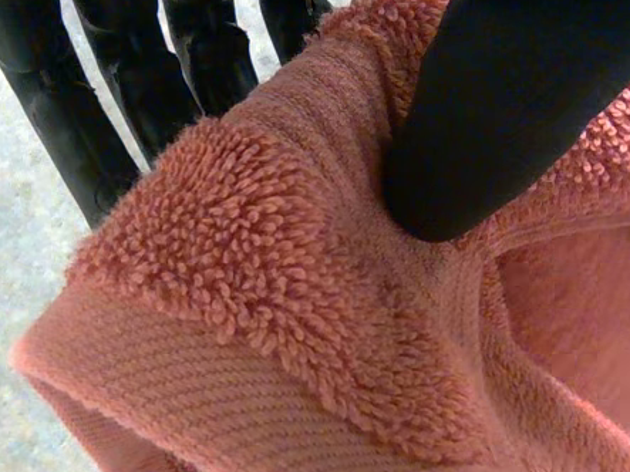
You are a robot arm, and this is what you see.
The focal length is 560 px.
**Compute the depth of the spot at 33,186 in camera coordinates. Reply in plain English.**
The spot at 33,186 has a depth from the camera of 0.593 m.

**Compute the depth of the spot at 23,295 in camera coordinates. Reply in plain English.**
The spot at 23,295 has a depth from the camera of 0.580 m.

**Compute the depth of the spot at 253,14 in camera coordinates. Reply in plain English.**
The spot at 253,14 has a depth from the camera of 0.721 m.

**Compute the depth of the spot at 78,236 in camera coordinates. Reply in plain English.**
The spot at 78,236 has a depth from the camera of 0.610 m.

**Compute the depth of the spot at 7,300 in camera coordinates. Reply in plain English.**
The spot at 7,300 has a depth from the camera of 0.573 m.

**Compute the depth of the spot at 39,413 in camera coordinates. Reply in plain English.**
The spot at 39,413 has a depth from the camera of 0.578 m.

